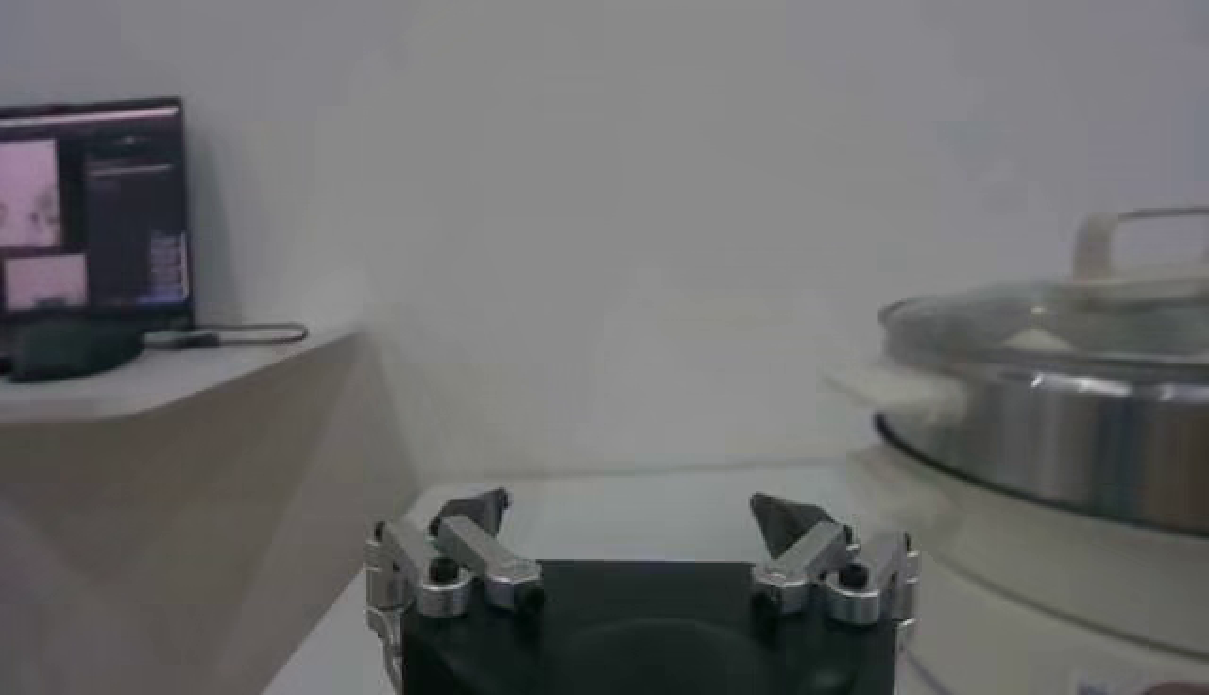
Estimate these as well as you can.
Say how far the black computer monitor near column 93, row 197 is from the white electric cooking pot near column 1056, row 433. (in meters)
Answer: 0.888
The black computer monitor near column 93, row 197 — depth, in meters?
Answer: 0.677
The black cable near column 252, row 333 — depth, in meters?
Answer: 0.591
